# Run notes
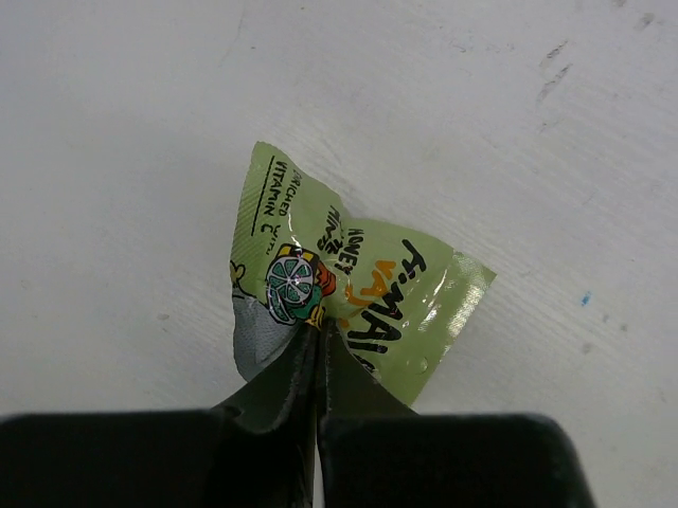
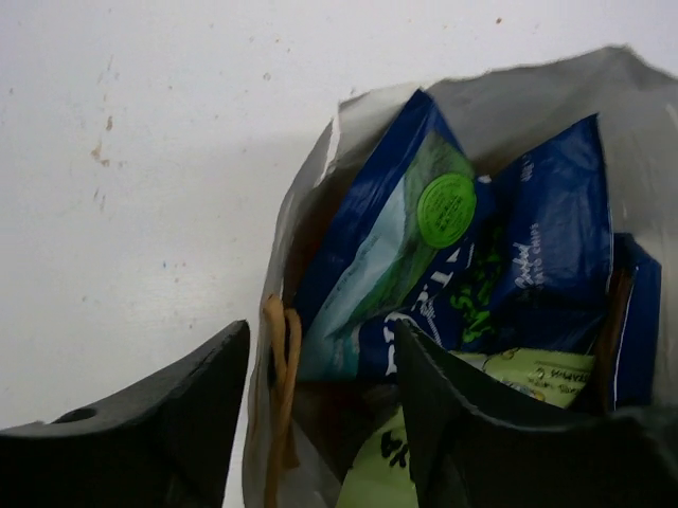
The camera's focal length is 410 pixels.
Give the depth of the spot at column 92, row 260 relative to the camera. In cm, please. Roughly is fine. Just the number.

38

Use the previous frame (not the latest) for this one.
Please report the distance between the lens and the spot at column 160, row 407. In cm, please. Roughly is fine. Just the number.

17

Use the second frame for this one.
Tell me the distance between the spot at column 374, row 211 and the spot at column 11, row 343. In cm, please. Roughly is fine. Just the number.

39

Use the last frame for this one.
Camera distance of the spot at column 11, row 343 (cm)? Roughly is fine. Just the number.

37

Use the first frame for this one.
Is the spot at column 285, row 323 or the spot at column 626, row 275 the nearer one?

spot at column 285, row 323

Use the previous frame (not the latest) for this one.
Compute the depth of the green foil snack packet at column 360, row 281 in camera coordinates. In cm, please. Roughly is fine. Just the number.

14

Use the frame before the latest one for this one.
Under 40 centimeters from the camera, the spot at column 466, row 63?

Yes.

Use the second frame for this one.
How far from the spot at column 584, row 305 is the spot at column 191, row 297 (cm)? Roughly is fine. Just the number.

32

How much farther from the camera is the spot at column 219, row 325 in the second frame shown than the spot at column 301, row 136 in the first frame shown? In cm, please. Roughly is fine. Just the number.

21

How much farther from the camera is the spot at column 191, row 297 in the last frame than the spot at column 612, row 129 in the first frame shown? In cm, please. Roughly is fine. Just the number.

22

